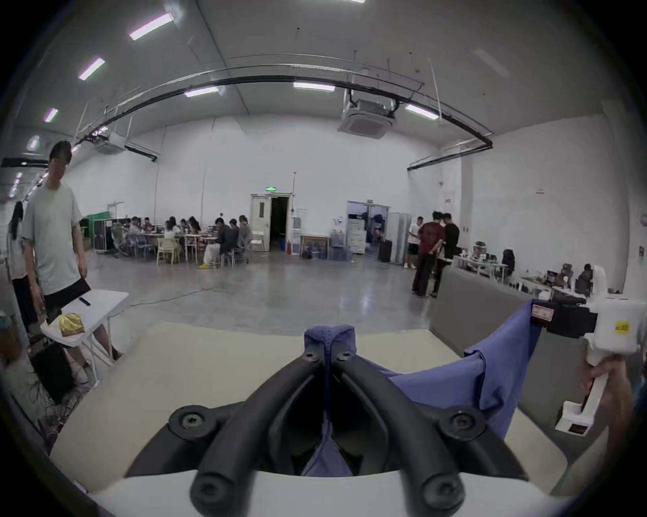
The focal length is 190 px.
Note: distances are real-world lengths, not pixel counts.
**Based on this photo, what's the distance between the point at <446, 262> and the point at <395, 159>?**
541 centimetres

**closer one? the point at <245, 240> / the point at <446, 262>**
the point at <446, 262>

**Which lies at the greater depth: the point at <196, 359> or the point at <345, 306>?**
the point at <345, 306>

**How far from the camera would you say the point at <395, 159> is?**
671 centimetres

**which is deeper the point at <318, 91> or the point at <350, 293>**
the point at <318, 91>

